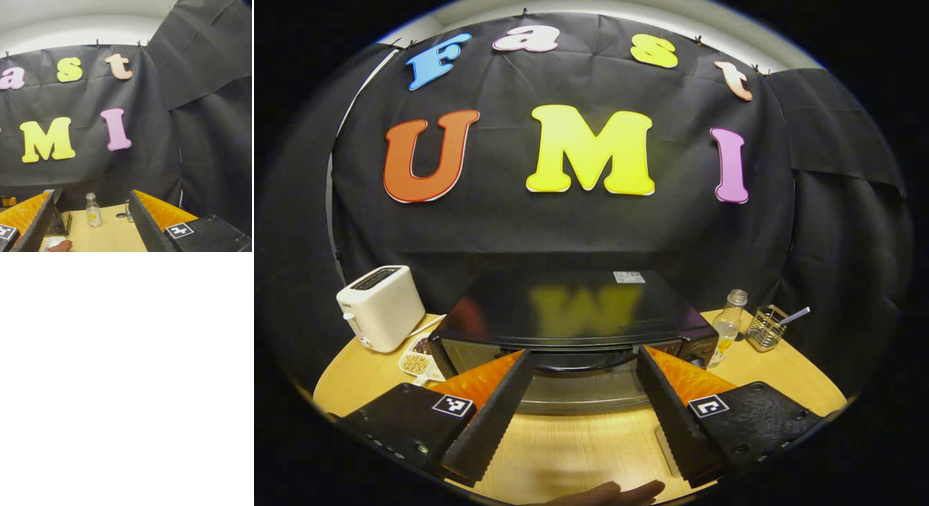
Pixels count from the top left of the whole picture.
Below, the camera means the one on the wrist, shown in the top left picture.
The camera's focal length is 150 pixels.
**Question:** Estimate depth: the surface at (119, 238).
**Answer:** 43.3 centimeters

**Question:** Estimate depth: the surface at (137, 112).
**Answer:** 107.1 centimeters

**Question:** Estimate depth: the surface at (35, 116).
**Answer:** 86.1 centimeters

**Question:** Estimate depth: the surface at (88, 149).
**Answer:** 92.0 centimeters

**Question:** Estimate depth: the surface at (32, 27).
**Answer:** 111.9 centimeters

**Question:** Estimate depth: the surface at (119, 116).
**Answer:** 102.3 centimeters

